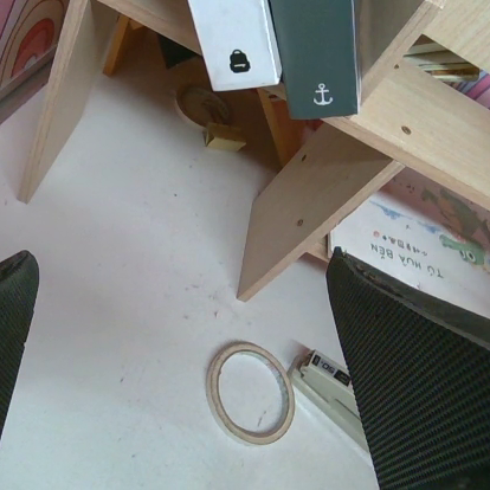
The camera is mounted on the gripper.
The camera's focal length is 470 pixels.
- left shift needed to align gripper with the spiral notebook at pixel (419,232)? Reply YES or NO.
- NO
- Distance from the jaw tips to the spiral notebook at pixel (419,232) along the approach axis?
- 20.2 cm or so.
